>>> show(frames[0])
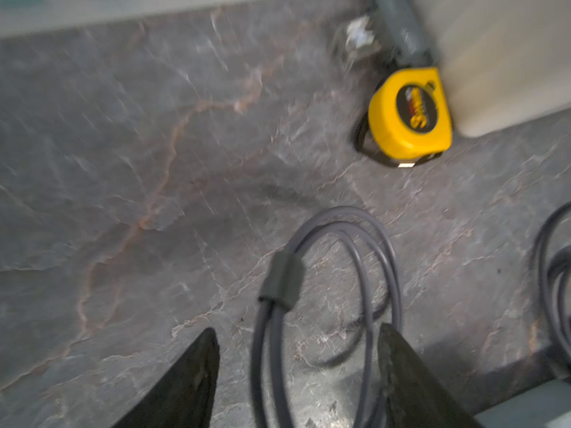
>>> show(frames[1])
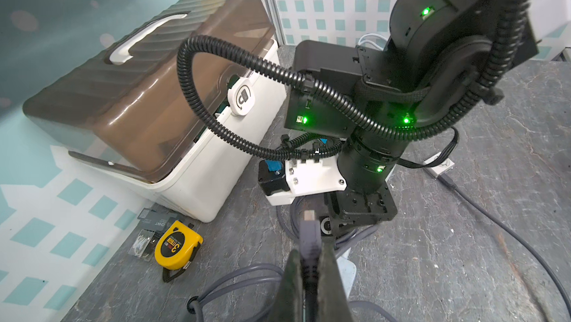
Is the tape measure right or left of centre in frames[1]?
Left
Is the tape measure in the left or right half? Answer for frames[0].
Right
